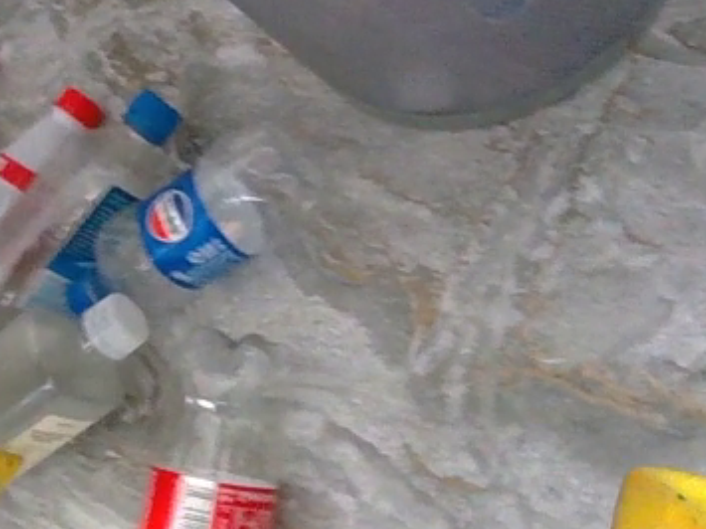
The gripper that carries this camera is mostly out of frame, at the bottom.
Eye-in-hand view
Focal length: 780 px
Q: how much do we shift the wrist sideways to center the fingers on the white label at (48, 434)
Answer in cm. Return JSON. Use signs: + is right.
A: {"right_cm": -12.4}
Q: how far till the fingertips are even with the white label at (48, 434)
Answer in cm. Return JSON.
A: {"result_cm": 26.4}
